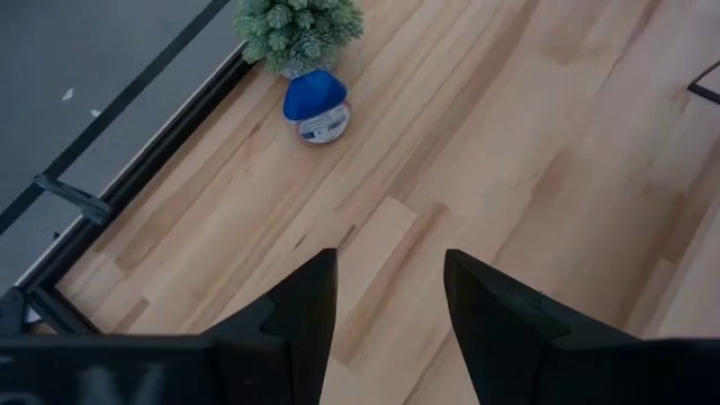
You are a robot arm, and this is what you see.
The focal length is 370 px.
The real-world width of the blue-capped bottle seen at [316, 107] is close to 71 millimeters.
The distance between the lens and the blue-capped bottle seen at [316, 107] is 371 millimeters.
